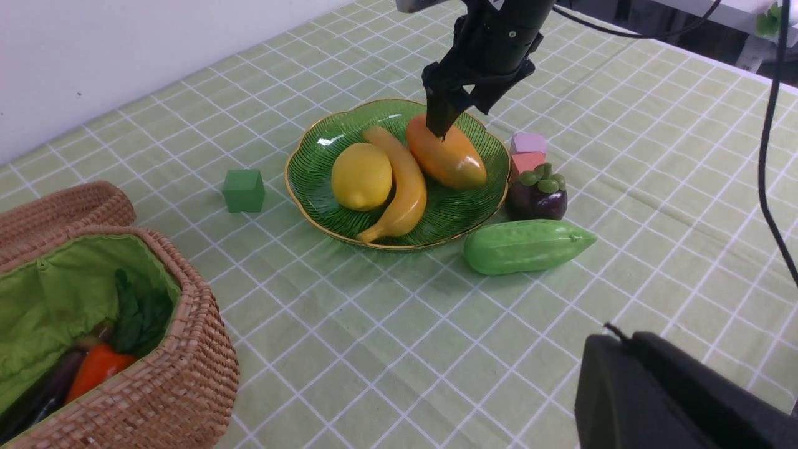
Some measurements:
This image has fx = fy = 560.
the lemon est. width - 2.5 inches
